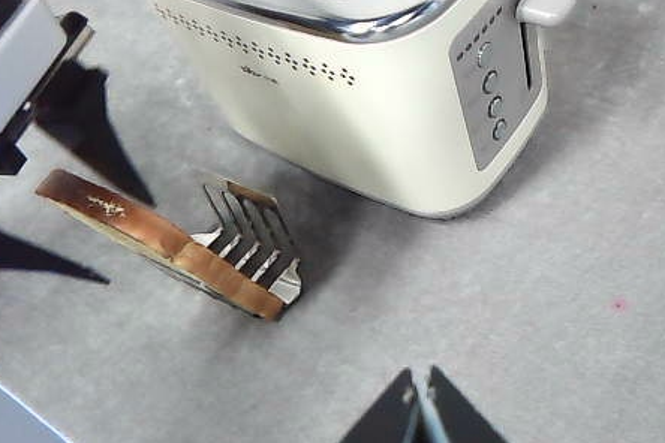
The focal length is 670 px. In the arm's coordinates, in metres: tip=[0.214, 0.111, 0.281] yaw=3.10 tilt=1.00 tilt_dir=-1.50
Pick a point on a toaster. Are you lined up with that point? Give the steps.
Toaster: at (360, 36)
Where the gripper would land, going straight down: below the picture
Gap right in the picture ≈ -0.047 m
Gap up in the picture ≈ 0.232 m
Picture right, in the arm's axes = (cos(yaw), sin(yaw)) = (cos(3.10), sin(3.10)) = (-0.999, 0.042)
Picture up, in the arm's axes = (-sin(yaw), cos(yaw)) = (-0.042, -0.999)
Move = gap right × picture right + gap up × picture up = -0.047 × (-0.999, 0.042) + 0.232 × (-0.042, -0.999) = (0.037, -0.234) m
Goal = tip + move = (0.214, 0.111) + (0.037, -0.234) = (0.251, -0.123) m
Length of the move = √(0.037² + (-0.234)²) = 0.237 m
Lined up (within 0.02 m)? 0.237 ≥ 0.02, so no
